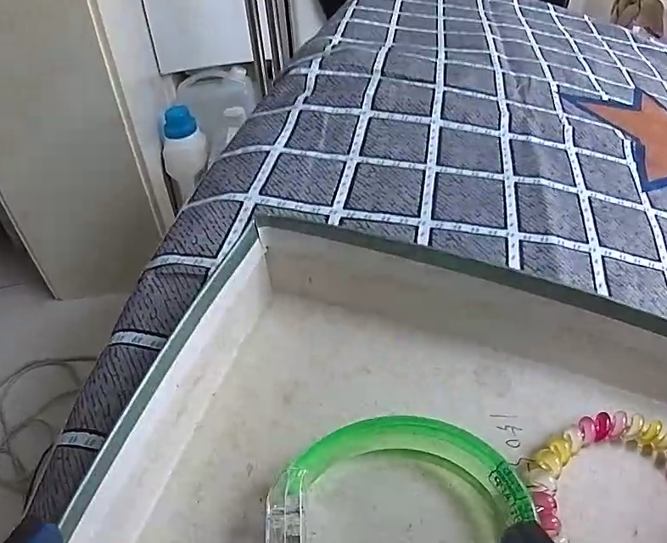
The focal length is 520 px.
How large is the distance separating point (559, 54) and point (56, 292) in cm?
93.5

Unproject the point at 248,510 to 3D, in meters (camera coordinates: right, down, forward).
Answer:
(-0.024, 0.067, 0.136)

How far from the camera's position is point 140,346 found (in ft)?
0.59

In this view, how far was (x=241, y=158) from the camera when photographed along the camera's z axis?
0.866 ft

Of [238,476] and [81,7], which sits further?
[81,7]

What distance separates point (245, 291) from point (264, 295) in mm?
12

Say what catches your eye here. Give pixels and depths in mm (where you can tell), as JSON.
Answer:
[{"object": "cream tray", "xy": [528, 291], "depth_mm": 158}, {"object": "green bangle", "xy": [477, 470]}]

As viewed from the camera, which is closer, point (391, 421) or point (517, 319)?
point (391, 421)

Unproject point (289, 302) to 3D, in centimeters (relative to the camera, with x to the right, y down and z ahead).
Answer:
(-1.6, 1.1, 18.9)

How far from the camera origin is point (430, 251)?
0.550 feet

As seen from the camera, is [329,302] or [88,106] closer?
[329,302]

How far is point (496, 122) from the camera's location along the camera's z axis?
11.20 inches

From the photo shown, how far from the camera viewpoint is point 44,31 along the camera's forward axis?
575 mm

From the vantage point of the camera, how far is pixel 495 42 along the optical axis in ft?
1.26

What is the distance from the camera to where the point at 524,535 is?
0.09m

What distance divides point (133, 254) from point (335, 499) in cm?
83.9

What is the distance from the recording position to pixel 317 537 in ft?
0.43

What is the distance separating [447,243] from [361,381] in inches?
3.20
